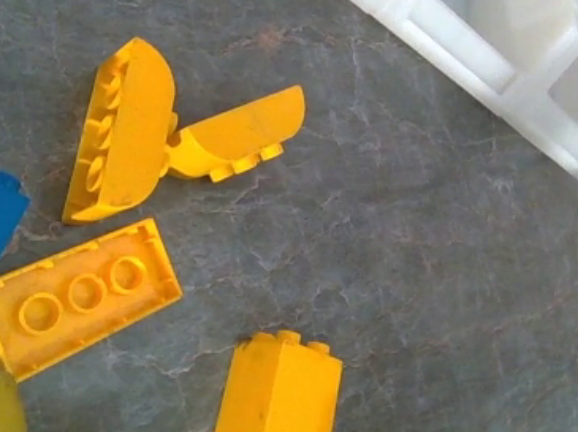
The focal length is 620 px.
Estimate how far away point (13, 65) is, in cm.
21.9
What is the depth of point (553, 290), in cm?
44.1
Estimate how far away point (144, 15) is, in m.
0.26
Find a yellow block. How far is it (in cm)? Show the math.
Location: (279, 405)
Endpoints: (227, 382), (336, 404)
Size in the image = √((336 - 227)² + (404 - 382)²) = 111 px
True size ≈ 4.3 cm
Distance = focal length × true size / size in the image = 620 × 4.3 / 111 = 24.0 cm
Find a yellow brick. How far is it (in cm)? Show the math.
Location: (57, 304)
Endpoints: (58, 253), (94, 342)
Size in the image = √((94 - 58)² + (342 - 253)²) = 96 px
True size ≈ 3.2 cm
Distance = focal length × true size / size in the image = 620 × 3.2 / 96 = 20.7 cm
